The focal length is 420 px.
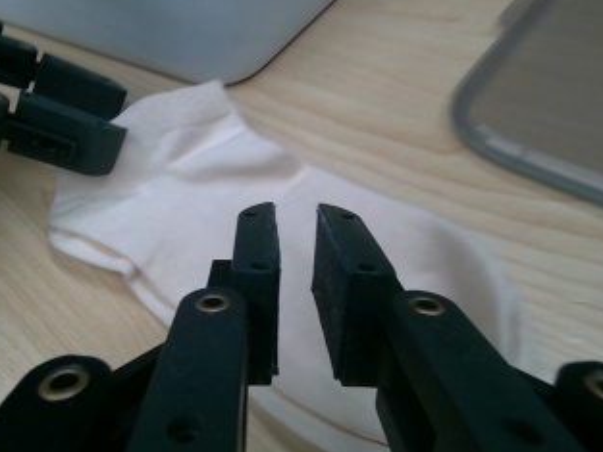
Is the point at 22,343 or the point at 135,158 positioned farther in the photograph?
the point at 135,158

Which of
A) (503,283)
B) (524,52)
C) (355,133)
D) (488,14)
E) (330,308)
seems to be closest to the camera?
(330,308)

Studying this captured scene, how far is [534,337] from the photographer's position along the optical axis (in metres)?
0.14

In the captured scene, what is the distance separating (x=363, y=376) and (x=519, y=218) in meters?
0.12

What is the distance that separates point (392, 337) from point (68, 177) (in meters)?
0.16

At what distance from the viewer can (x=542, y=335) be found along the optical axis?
0.457 feet

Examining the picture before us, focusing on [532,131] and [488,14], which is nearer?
[532,131]

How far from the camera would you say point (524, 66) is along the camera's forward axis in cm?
21.9

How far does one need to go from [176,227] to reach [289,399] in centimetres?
7.9

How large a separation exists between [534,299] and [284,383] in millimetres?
88

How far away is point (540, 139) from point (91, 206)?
0.19m

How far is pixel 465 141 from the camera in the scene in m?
0.19

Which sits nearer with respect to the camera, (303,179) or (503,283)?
(503,283)

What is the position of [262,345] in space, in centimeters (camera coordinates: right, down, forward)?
(-0.7, 2.1, 7.3)

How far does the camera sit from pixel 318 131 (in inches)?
7.91

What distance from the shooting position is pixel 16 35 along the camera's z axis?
0.913 ft

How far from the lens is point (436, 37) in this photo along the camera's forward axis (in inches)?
9.56

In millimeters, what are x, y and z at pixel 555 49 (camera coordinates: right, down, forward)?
(129, -91, 226)

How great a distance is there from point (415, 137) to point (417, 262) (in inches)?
2.83

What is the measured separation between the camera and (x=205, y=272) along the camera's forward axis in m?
0.15

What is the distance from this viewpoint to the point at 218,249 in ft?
0.52

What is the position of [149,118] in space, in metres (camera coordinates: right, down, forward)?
(-0.064, -0.045, 0.171)

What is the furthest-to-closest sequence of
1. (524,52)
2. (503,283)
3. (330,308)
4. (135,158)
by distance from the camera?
(524,52), (135,158), (503,283), (330,308)
